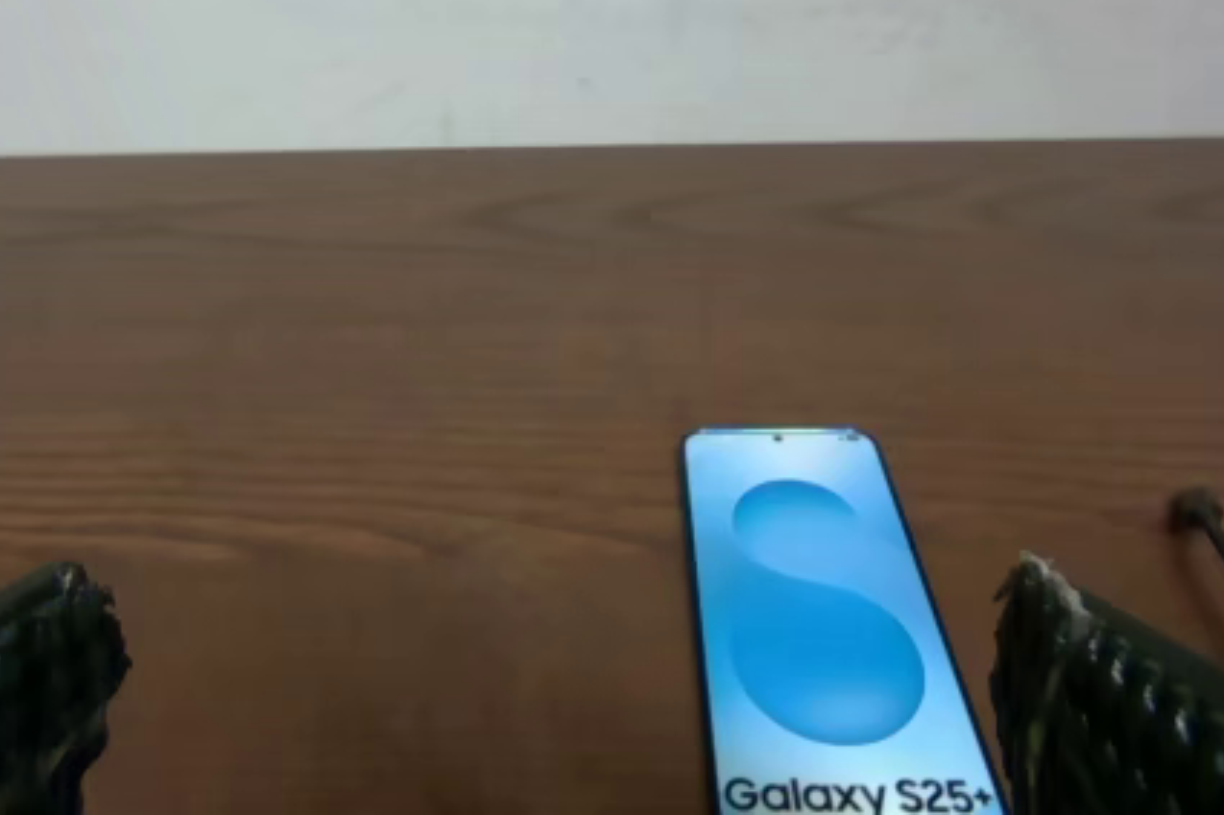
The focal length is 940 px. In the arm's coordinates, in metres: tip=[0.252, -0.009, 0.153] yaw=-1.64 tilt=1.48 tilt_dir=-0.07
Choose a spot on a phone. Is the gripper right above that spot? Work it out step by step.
Phone: at (842, 732)
Going straight down, the gripper lands: below the image
Error right in the image ≈ 0.076 m
Error up in the image ≈ 0.095 m
Image right, in the arm's axes = (cos(yaw), sin(yaw)) = (cos(-1.64), sin(-1.64)) = (-0.069, -0.998)
Image up, in the arm's axes = (-sin(yaw), cos(yaw)) = (0.998, -0.069)
Move = error right × image right + error up × image up = 0.076 × (-0.069, -0.998) + 0.095 × (0.998, -0.069) = (0.090, -0.082) m
Target = tip + move = (0.252, -0.009) + (0.090, -0.082) = (0.342, -0.091) m
Length of the move = √(0.090² + (-0.082)²) = 0.122 m
Lined up (within 0.02 m)? 0.122 ≥ 0.02, so no
